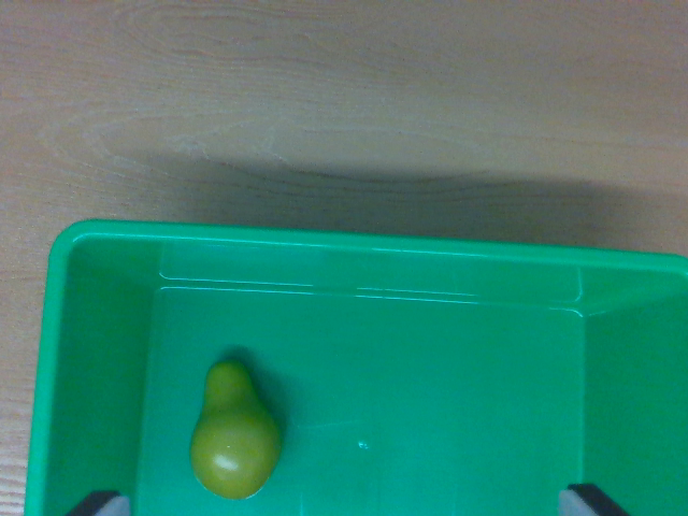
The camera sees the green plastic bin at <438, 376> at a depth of 0.52 m.
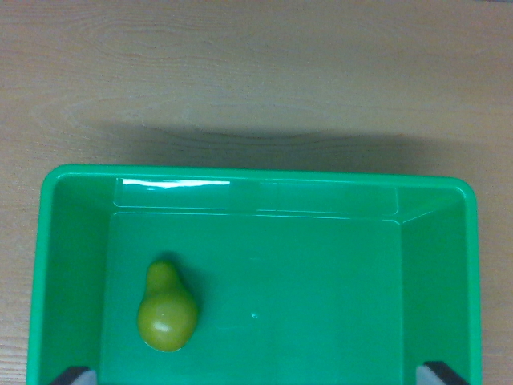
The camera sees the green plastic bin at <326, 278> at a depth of 0.57 m.
